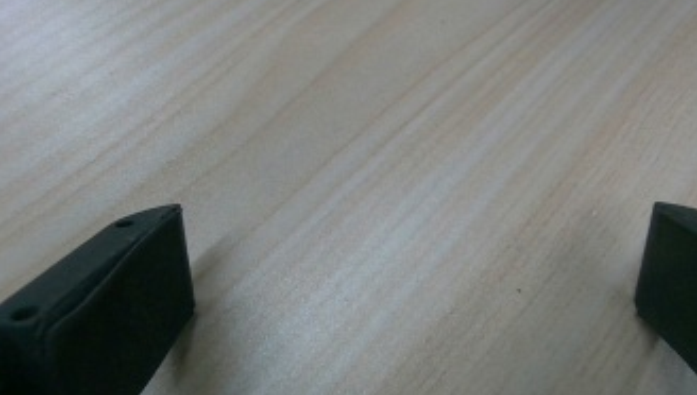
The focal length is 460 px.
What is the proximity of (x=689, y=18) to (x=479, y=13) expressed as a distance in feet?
0.24

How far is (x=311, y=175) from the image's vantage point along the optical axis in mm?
132

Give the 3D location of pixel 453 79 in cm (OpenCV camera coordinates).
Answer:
(3.4, -3.8, 14.5)

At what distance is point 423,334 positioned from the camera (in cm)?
11.1

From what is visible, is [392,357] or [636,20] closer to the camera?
[392,357]

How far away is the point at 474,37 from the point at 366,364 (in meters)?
0.11

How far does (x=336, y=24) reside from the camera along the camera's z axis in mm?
156

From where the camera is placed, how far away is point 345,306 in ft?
0.38

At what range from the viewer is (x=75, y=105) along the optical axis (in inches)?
5.66

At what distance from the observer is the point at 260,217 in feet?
0.42

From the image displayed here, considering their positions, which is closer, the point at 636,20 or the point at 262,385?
the point at 262,385

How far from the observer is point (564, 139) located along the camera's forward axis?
0.13 meters

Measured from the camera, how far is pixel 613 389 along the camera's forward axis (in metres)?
0.10

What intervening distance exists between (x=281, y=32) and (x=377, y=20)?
0.108ft

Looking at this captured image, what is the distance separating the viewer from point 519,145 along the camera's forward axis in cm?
13.4

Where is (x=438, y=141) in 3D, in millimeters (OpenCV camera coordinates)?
(27, -17, 135)

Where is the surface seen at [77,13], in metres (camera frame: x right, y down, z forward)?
(-0.092, -0.062, 0.160)

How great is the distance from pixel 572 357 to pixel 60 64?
0.561 feet

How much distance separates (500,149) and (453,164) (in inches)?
0.60

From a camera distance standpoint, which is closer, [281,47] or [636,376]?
[636,376]

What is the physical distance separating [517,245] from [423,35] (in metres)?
0.08
